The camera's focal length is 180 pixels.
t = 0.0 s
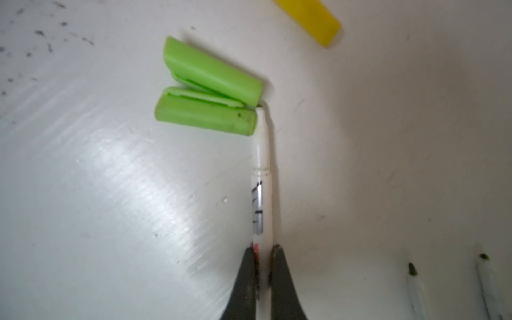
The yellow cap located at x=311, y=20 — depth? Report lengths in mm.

79mm

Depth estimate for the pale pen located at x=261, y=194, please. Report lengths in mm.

88mm

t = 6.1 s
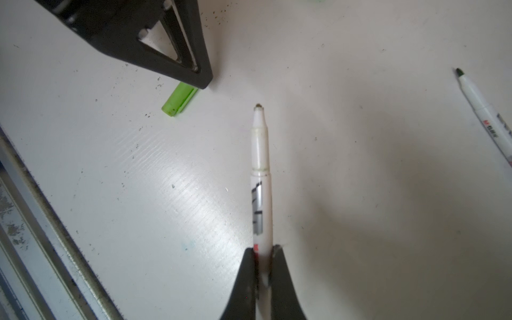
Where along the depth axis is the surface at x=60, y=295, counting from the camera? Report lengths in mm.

158mm

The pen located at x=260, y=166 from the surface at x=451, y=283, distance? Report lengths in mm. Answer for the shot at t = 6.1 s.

184mm

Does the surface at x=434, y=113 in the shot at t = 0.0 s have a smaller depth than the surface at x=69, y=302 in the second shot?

yes

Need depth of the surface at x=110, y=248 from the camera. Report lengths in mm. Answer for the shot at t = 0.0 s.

87mm

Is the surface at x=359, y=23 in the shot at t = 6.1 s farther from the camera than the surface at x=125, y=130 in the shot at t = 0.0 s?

yes

